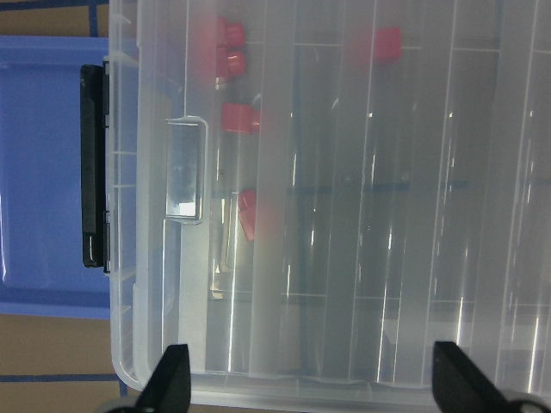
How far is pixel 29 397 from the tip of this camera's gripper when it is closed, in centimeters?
53.1

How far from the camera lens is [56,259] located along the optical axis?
0.500 m

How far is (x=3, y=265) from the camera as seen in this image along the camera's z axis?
501mm

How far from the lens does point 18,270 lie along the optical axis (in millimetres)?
502

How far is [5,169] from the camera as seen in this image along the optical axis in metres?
0.491

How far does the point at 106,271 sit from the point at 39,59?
0.311m

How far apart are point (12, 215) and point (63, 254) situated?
3.11 inches

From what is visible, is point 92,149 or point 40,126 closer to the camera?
point 92,149

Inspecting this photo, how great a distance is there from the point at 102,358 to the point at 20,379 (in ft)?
0.376

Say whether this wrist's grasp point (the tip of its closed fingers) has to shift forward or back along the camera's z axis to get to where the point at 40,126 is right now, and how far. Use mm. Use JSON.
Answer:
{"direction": "forward", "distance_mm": 324}

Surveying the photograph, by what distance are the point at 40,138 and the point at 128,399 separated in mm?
324

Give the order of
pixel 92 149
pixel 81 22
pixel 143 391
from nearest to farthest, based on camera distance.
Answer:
pixel 143 391 → pixel 92 149 → pixel 81 22

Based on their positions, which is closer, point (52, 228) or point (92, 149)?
point (92, 149)

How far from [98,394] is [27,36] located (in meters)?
0.448

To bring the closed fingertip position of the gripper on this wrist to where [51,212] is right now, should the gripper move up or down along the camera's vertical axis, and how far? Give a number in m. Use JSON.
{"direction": "up", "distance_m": 0.053}

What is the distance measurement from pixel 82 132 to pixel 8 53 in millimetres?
235

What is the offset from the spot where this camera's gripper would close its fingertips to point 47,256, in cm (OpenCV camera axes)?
(-30.1, 0.4, 33.9)

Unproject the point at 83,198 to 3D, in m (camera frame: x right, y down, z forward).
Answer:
(-0.164, -0.008, 0.337)

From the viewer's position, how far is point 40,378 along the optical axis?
0.518 m

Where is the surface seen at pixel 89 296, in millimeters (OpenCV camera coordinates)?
(-235, 110, 496)

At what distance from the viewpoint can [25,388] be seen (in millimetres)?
521

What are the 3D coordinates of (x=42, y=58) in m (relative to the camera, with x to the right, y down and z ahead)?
(-0.278, -0.178, 0.471)

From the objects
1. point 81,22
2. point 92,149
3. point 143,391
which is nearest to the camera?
point 143,391

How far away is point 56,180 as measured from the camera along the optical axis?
0.490 meters

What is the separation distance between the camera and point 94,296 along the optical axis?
49.7cm

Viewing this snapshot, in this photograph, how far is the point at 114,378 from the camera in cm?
51.6
